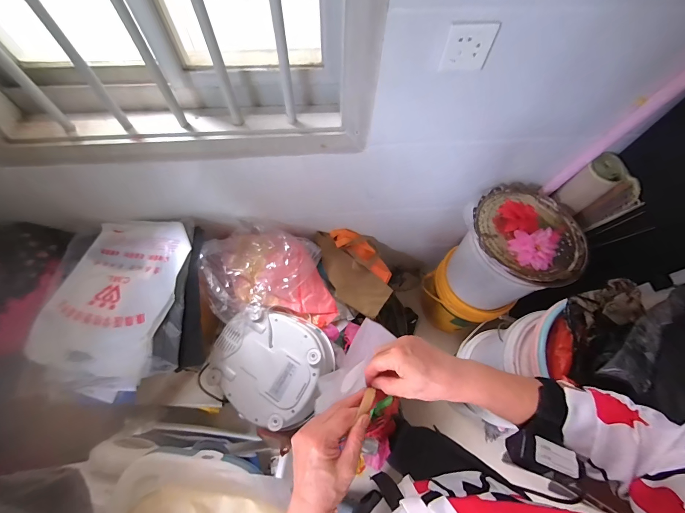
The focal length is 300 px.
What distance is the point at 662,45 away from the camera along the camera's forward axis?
2.212ft

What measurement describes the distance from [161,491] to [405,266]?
46.49 inches

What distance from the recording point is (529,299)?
1063 mm

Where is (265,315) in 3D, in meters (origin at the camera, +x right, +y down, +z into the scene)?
(-0.244, 0.187, 0.963)

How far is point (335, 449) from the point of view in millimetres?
349

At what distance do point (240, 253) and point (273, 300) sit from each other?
195mm

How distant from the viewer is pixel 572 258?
0.85 m

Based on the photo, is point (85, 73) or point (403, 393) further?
point (85, 73)

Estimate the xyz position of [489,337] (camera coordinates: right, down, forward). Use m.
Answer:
(0.521, 0.285, 1.064)

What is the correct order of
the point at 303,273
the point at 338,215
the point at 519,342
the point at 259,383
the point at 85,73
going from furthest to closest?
the point at 338,215 → the point at 303,273 → the point at 259,383 → the point at 519,342 → the point at 85,73

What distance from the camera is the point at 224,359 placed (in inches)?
36.39

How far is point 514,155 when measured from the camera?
3.374 feet

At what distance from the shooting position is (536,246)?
79.9 centimetres

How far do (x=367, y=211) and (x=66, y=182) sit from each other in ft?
3.40

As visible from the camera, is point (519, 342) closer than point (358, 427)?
No

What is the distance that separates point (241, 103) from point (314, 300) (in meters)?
0.63

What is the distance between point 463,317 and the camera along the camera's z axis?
1197 millimetres

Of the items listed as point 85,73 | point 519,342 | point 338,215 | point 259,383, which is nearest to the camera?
point 85,73

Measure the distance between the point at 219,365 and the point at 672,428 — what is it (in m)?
0.95

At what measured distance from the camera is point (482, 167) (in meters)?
1.13

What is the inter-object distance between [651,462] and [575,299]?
44.3 centimetres

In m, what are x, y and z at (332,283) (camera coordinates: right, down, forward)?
(-0.038, 0.101, 1.134)

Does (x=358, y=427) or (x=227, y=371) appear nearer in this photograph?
(x=358, y=427)
